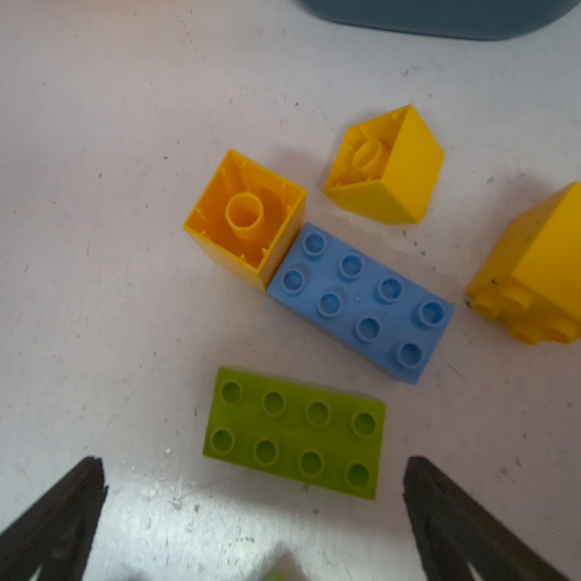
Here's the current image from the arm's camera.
Would panning the wrist camera slightly right bring the short yellow lego at (564, 273) nearer the image centre?
A. no B. yes
=> B
Reading this image like a line of Arabic text, which would you reach first, the short yellow lego at (564, 273) or the blue brick at (341, 289)?
A. the blue brick B. the short yellow lego
=> B
